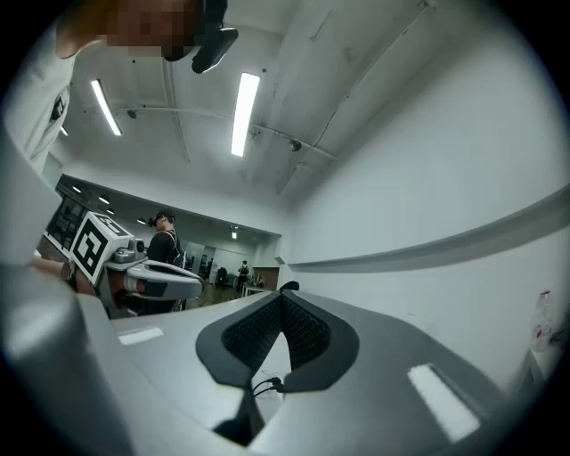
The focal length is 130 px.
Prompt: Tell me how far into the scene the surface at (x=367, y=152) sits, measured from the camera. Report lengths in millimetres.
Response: It's 1347mm away.

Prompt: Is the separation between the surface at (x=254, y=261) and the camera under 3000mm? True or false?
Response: false

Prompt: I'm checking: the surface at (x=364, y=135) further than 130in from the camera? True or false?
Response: false

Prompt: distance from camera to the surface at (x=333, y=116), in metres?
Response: 1.303m or so.

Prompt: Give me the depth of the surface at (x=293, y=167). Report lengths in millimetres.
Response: The camera is 2687mm from the surface at (x=293, y=167).

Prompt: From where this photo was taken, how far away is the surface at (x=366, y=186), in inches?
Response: Looks like 51.3in.

